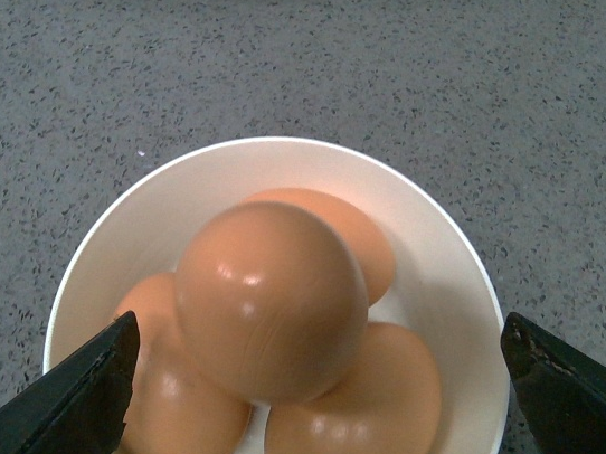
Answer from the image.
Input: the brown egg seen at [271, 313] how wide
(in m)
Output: 0.038 m
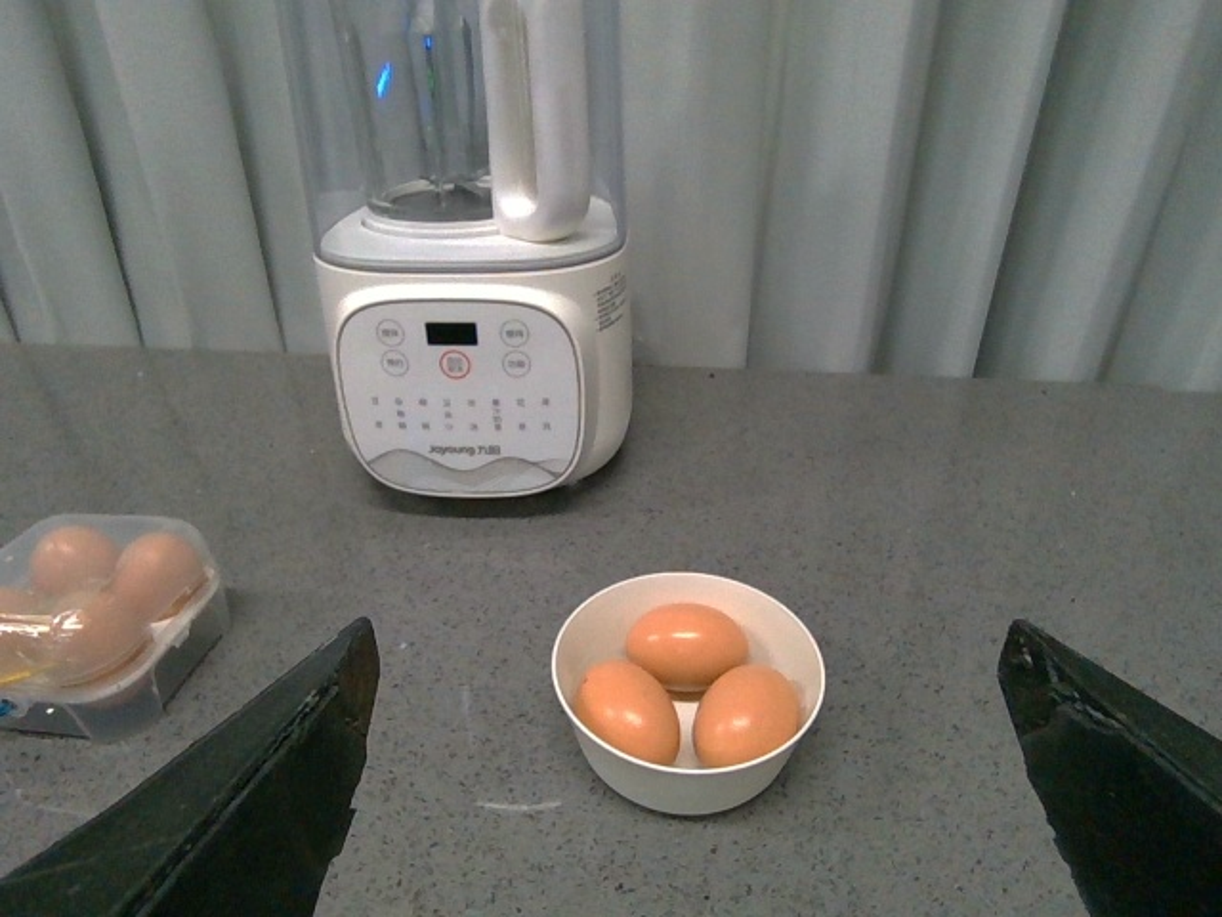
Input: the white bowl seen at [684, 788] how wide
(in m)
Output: 0.117 m
